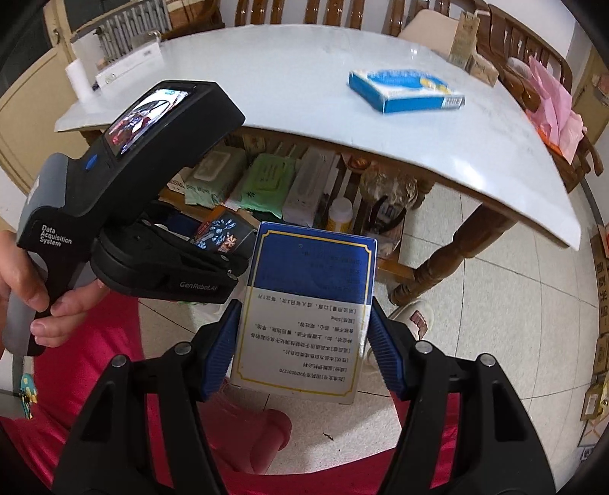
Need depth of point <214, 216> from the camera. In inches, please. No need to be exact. 8 inches from the camera.
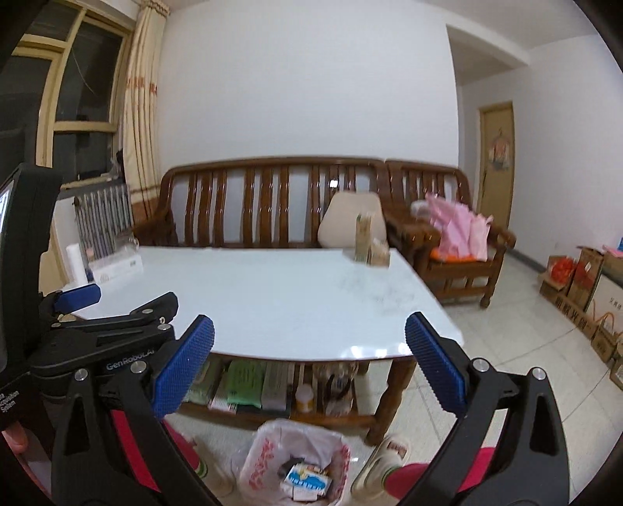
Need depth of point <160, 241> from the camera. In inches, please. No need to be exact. 60 inches from the camera.
